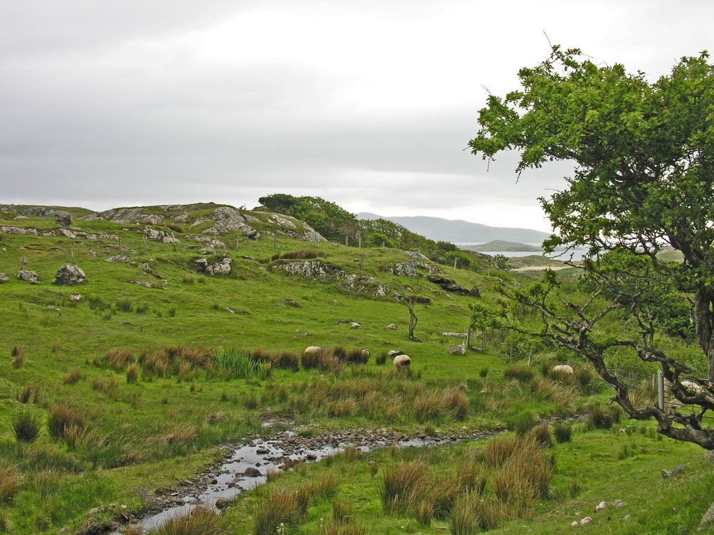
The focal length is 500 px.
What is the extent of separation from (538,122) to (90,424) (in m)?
13.9

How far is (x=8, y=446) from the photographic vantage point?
1237 cm

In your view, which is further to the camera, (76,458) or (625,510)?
(76,458)

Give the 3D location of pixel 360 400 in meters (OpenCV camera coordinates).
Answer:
(0.15, 5.15, 19.38)

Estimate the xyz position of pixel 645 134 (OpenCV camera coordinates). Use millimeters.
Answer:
(4683, -2157, 8109)

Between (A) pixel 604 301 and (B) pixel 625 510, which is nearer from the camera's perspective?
(B) pixel 625 510

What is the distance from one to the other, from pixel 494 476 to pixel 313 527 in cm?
437

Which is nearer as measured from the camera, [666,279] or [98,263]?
[666,279]

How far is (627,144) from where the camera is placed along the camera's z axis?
28.3 ft

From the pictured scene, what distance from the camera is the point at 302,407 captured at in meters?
18.7

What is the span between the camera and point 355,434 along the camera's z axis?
16766 mm

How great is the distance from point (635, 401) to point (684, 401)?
1077 centimetres

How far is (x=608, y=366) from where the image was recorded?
2295 cm

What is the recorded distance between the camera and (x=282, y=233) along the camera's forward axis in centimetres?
7225

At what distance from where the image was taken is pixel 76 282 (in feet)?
110

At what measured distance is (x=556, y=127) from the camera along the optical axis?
8953 mm

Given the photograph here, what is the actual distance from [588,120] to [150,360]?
19221 mm

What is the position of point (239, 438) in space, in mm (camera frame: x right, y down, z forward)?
(-3713, 5410, 15781)

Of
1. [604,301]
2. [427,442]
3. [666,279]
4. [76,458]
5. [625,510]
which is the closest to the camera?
[625,510]

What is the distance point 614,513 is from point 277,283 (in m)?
36.7

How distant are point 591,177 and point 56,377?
61.3ft

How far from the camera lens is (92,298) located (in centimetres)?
3062

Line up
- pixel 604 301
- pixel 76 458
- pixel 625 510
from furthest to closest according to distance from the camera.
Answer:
1. pixel 604 301
2. pixel 76 458
3. pixel 625 510
